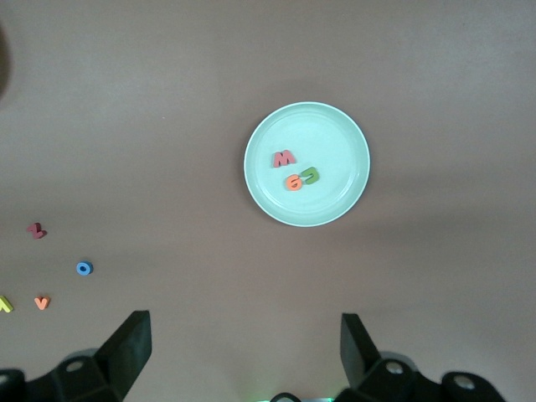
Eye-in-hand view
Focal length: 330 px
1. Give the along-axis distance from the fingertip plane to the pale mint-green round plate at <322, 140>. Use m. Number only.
0.371
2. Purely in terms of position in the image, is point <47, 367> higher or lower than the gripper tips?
Lower
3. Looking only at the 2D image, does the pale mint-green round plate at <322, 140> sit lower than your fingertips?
No
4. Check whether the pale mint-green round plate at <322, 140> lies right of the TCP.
Yes
